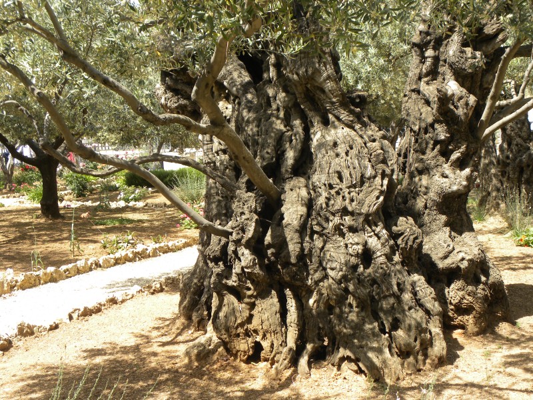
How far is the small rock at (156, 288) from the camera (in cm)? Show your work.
Endpoints: (146, 289), (164, 289)
Real span: about 27.6 cm
Span in the image = 164 - 146 = 18 px
Focal length: about 500 px
Distance from the camera = focal length * real span / span in the image = 500 * 27.6 / 18 = 766.7 cm
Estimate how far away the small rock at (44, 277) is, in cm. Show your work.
Endpoints: (42, 269), (45, 283)
Real span: about 22.4 cm
Span in the image = sqrt((45 - 42)^2 + (283 - 269)^2) = 14 px
Distance from the camera = focal length * real span / span in the image = 500 * 22.4 / 14 = 800.0 cm
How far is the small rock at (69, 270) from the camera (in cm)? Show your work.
Endpoints: (59, 268), (77, 264)
Real span: about 28.6 cm
Span in the image = sqrt((77 - 59)^2 + (268 - 264)^2) = 18 px
Distance from the camera = focal length * real span / span in the image = 500 * 28.6 / 18 = 794.4 cm
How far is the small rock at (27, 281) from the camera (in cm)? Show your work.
Endpoints: (17, 284), (38, 284)
Real span: about 32.7 cm
Span in the image = 38 - 17 = 21 px
Distance from the camera = focal length * real span / span in the image = 500 * 32.7 / 21 = 778.6 cm
